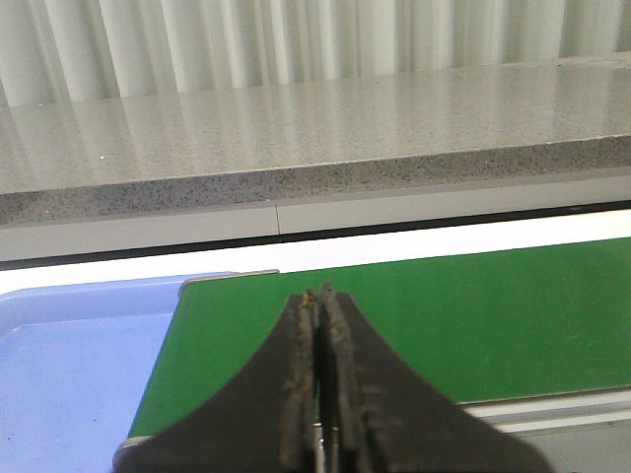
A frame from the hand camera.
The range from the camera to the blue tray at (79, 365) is 40.6 centimetres.
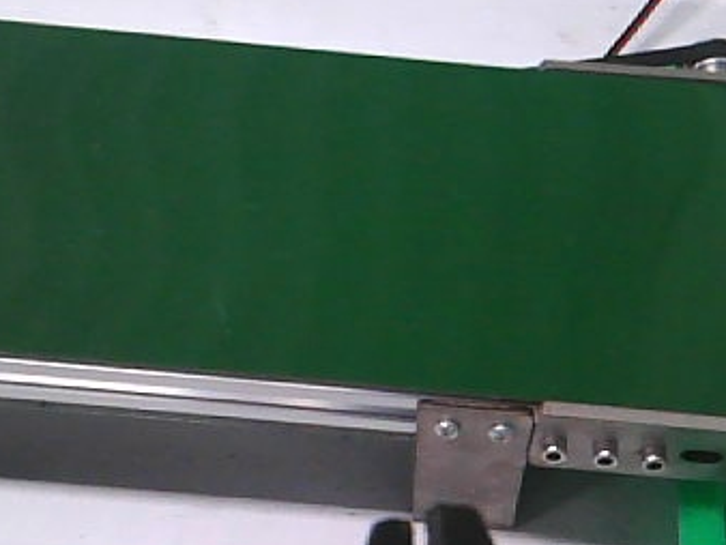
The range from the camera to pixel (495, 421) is 29.5 centimetres.
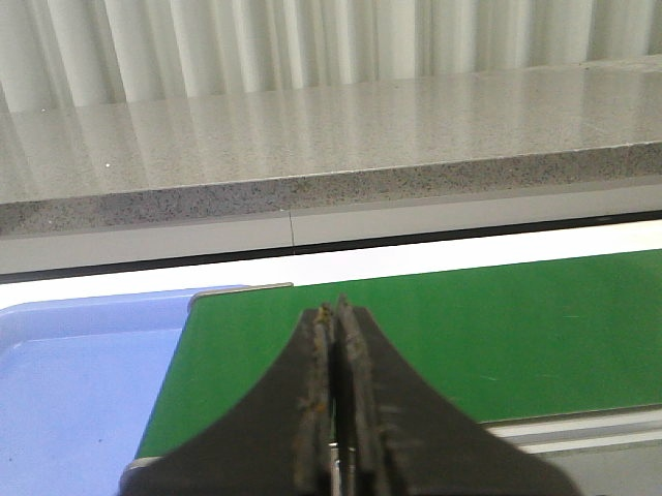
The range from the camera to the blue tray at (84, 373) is 41.7 centimetres.
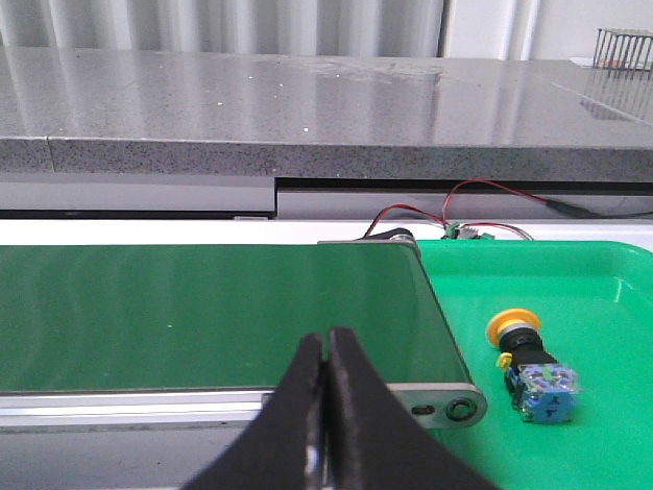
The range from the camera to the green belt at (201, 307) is 31.8 centimetres.
